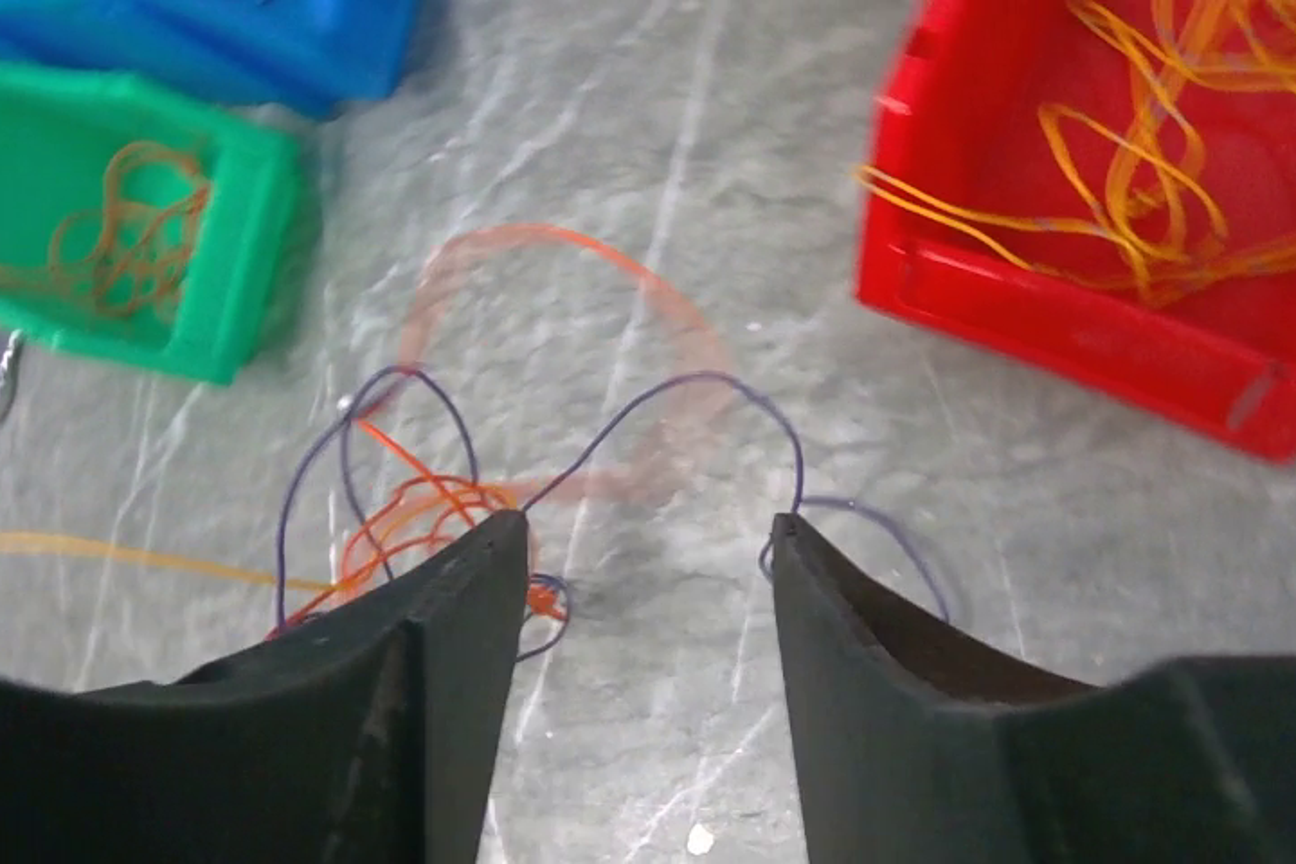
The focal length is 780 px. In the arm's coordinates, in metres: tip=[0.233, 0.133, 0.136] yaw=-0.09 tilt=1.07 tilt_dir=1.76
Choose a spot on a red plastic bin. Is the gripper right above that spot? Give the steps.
Red plastic bin: at (1241, 360)
Where the gripper would land: (829, 529)
Offset right in the image ≈ 0.112 m
Offset up in the image ≈ 0.039 m
Image right, in the arm's axes = (cos(yaw), sin(yaw)) = (cos(-0.09), sin(-0.09)) = (0.996, -0.090)
Image up, in the arm's axes = (-sin(yaw), cos(yaw)) = (0.090, 0.996)
Move = offset right × image right + offset up × image up = 0.112 × (0.996, -0.090) + 0.039 × (0.090, 0.996) = (0.115, 0.029) m
New position = tip + move = (0.233, 0.133) + (0.115, 0.029) = (0.348, 0.162) m
Length of the move = √(0.115² + 0.029²) = 0.119 m
Lined up (within 0.02 m)? 0.119 ≥ 0.02, so no
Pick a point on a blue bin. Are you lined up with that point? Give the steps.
Blue bin: at (308, 54)
Where the gripper would land: (829, 529)
Offset right in the image ≈ -0.194 m
Offset up in the image ≈ 0.192 m
Image right, in the arm's axes = (cos(yaw), sin(yaw)) = (cos(-0.09), sin(-0.09)) = (0.996, -0.090)
Image up, in the arm's axes = (-sin(yaw), cos(yaw)) = (0.090, 0.996)
Move = offset right × image right + offset up × image up = -0.194 × (0.996, -0.090) + 0.192 × (0.090, 0.996) = (-0.176, 0.209) m
New position = tip + move = (0.233, 0.133) + (-0.176, 0.209) = (0.057, 0.342) m
Length of the move = √((-0.176)² + 0.209²) = 0.273 m
Lined up (within 0.02 m)? 0.273 ≥ 0.02, so no
